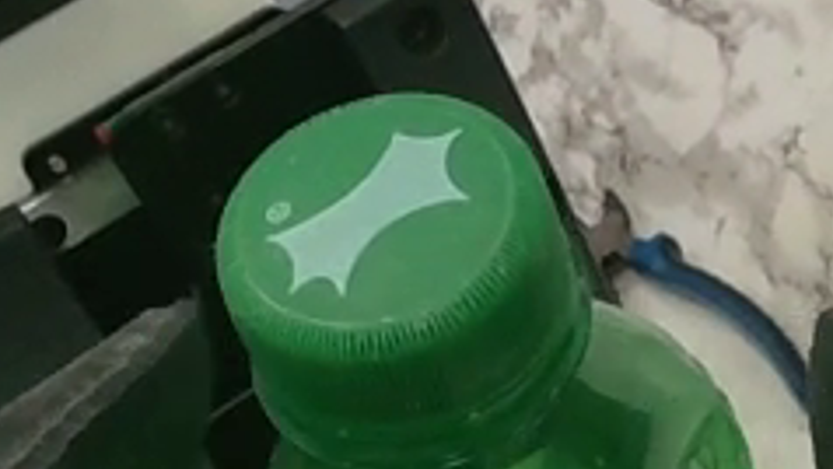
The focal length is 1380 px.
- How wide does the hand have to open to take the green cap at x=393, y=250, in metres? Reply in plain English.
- For the green cap at x=393, y=250, the width is 0.028 metres.
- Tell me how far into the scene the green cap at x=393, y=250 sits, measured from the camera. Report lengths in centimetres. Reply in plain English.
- The camera is separated from the green cap at x=393, y=250 by 11.4 centimetres.
